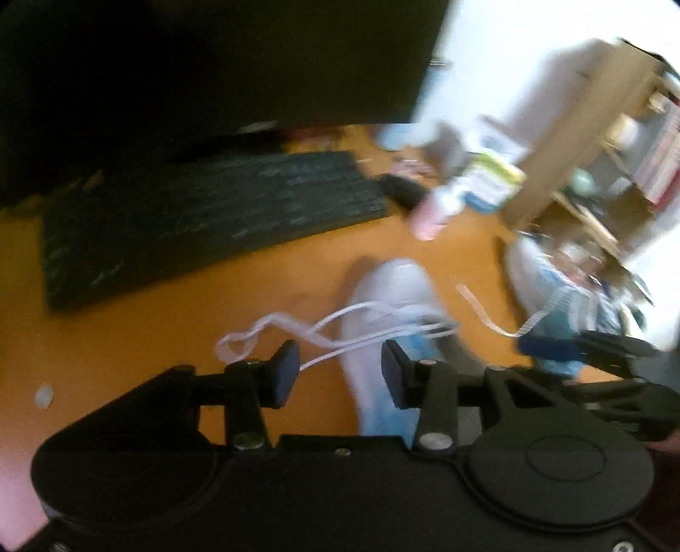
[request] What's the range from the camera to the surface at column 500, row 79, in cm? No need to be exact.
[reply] 51 cm from the camera.
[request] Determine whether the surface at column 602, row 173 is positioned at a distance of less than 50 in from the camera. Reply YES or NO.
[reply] YES
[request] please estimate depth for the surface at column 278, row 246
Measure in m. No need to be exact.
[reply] The depth is 0.35 m.
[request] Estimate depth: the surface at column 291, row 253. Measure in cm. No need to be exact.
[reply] It's roughly 35 cm from the lens.
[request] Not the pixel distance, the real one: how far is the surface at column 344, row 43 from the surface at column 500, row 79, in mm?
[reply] ~462 mm
